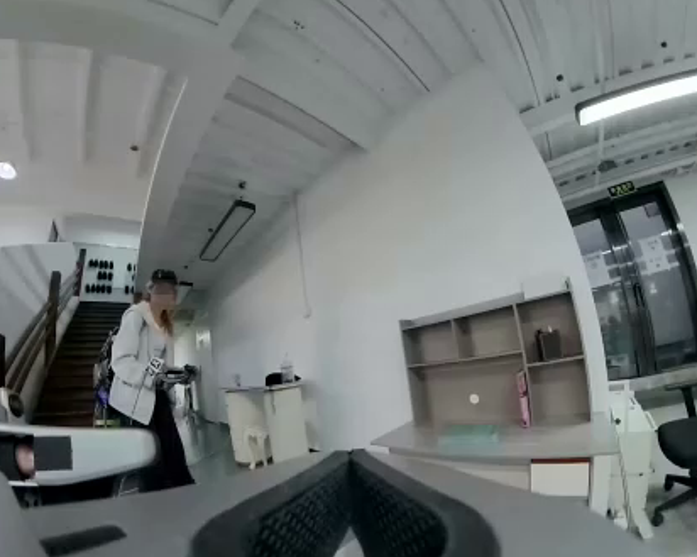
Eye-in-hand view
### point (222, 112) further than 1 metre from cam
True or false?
true

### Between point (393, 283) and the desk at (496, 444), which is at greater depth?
point (393, 283)

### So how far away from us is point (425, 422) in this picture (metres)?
1.25

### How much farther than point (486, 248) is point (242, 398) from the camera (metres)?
0.75

